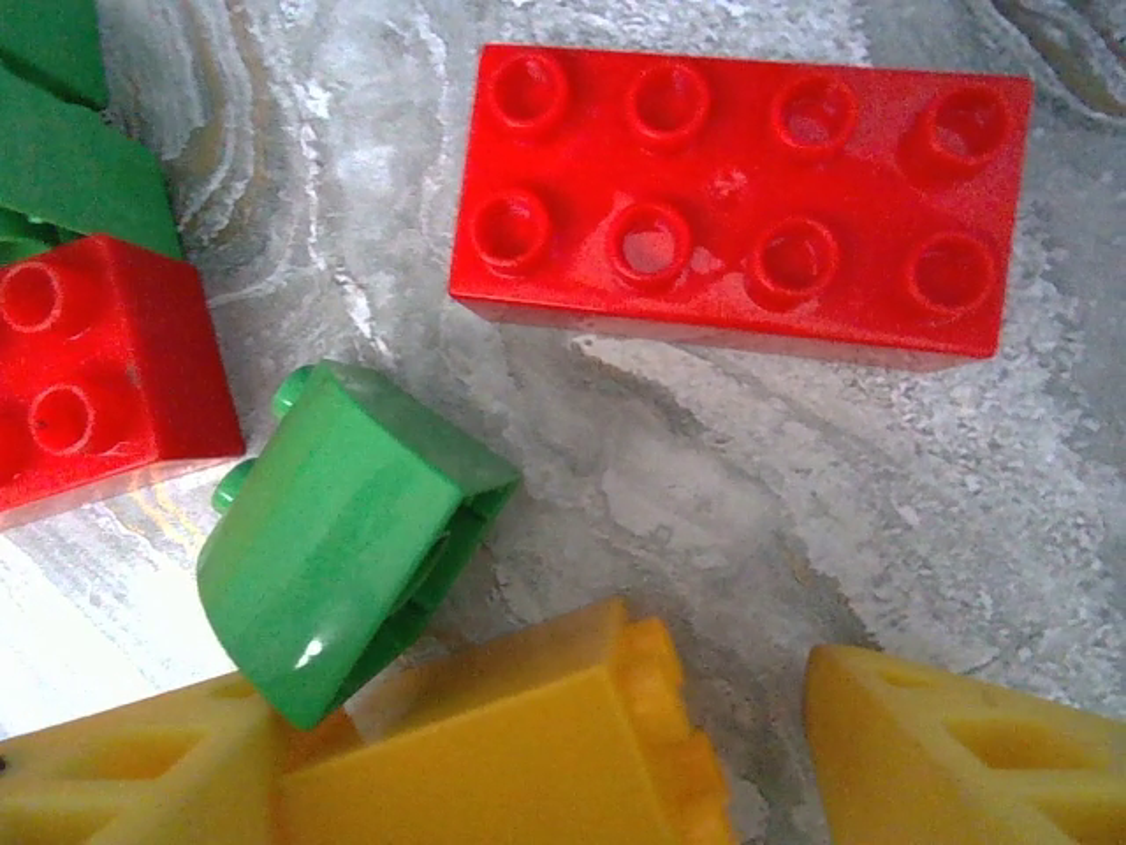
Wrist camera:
[request] To slide the tipped green lego near x=343, y=539 to the nearest side edge of the photo, which way should it move, right or left?
(A) right (B) left
[reply] (B) left
[request] A curtain drawn across the picture starting from the left side would cover which first, the red eight-stud lego near x=739, y=194 or the tipped green lego near x=343, y=539?
(A) the tipped green lego (B) the red eight-stud lego
[reply] (A) the tipped green lego
[request] If the orange-yellow lego near x=504, y=750 and the red eight-stud lego near x=739, y=194 swapped places, which way would the orange-yellow lego near x=504, y=750 have to move across the image, right or left?
(A) right (B) left
[reply] (A) right
[request] Scanning this photo from bottom to top, which do you reach first, the tipped green lego near x=343, y=539 or the orange-yellow lego near x=504, y=750?
(A) the tipped green lego (B) the orange-yellow lego
[reply] (B) the orange-yellow lego
